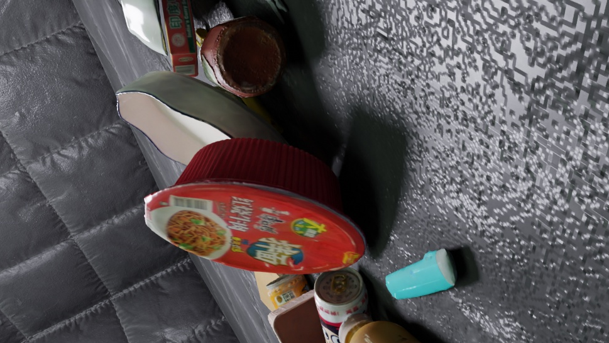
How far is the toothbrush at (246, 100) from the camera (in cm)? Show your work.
Edge pixels: (202, 27), (280, 132)
Physical size across the line of sight ≈ 14.1 cm
Size in pixels = √((280 - 202)² + (132 - 27)²) = 131 px
Focal length ≈ 580 px
Distance from the camera = focal length × physical size / size in pixels = 580 × 14.1 / 131 = 62.4 cm
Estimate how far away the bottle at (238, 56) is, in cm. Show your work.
Edge pixels: (200, 55), (285, 55)
Physical size across the line of sight ≈ 7.7 cm
Size in pixels = 285 - 200 = 85 px
Distance from the camera = focal length × physical size / size in pixels = 580 × 7.7 / 85 = 52.5 cm
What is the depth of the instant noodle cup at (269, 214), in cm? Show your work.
Edge pixels: (145, 221), (364, 239)
Physical size across the line of sight ≈ 19.4 cm
Size in pixels = √((364 - 145)² + (239 - 221)²) = 220 px
Distance from the camera = focal length × physical size / size in pixels = 580 × 19.4 / 220 = 51.1 cm
